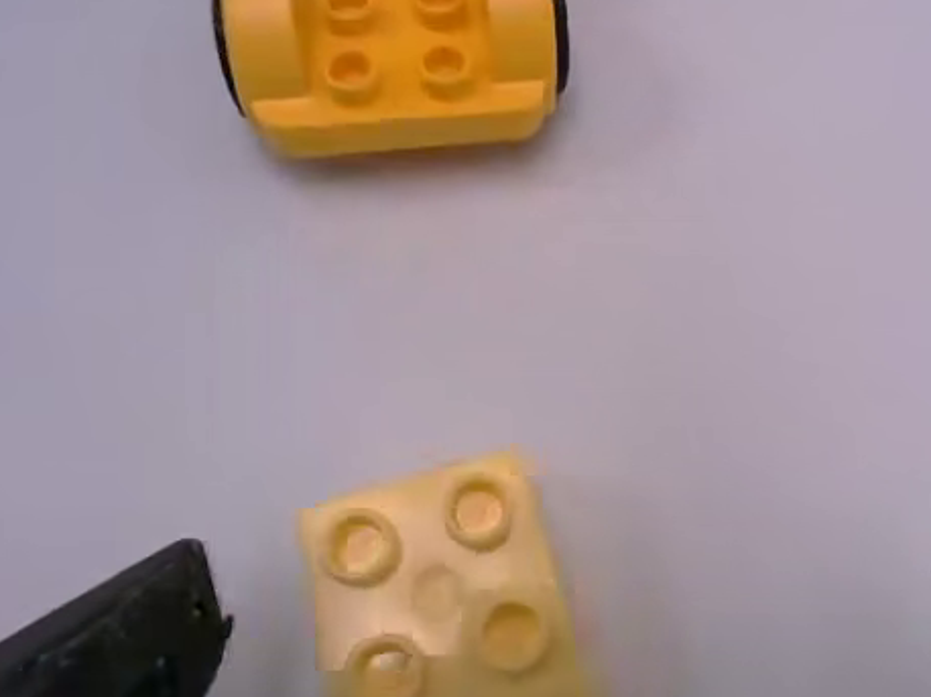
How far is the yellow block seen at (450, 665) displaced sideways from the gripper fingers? 1.7 centimeters left
